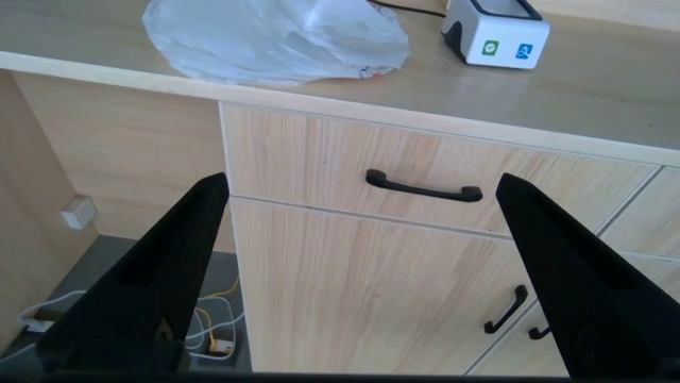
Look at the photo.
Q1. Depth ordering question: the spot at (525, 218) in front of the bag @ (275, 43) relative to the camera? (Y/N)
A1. Y.

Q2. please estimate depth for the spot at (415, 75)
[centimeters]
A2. The camera sees the spot at (415, 75) at a depth of 38.1 centimeters.

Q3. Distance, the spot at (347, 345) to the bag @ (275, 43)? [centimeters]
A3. The spot at (347, 345) and the bag @ (275, 43) are 56.6 centimeters apart.

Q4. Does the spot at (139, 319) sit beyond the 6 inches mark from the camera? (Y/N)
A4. N.

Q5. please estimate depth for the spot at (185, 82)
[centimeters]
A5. The spot at (185, 82) sits 35.6 centimeters from the camera.

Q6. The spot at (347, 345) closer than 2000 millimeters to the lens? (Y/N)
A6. Y.

